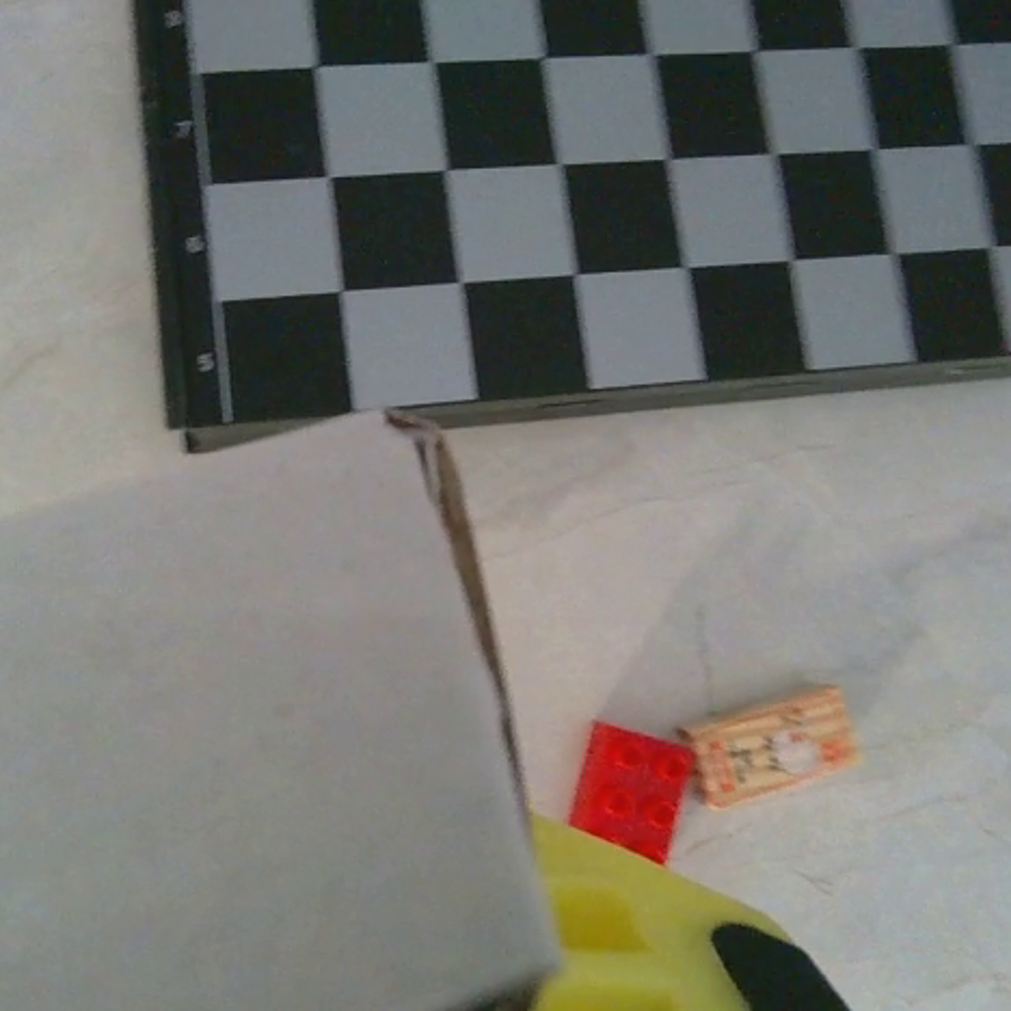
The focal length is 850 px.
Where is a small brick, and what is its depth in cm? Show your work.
Location: (634, 787)
Endpoints: (580, 776), (682, 804)
Apparent span = √((682 − 580)² + (804 − 776)²) = 106 px
Physical span ≈ 3.5 cm
Depth = focal length × physical span ÷ apparent span = 850 × 3.5 ÷ 106 = 28.1 cm
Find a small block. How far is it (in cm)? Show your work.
Location: (772, 744)
Endpoints: (759, 703), (786, 787)
Apparent span = √((786 − 759)² + (787 − 703)²) = 88 px
Physical span ≈ 3.1 cm
Depth = focal length × physical span ÷ apparent span = 850 × 3.1 ÷ 88 = 29.9 cm
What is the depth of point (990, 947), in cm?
31.9
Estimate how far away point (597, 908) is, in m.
0.071
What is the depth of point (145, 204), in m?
0.313
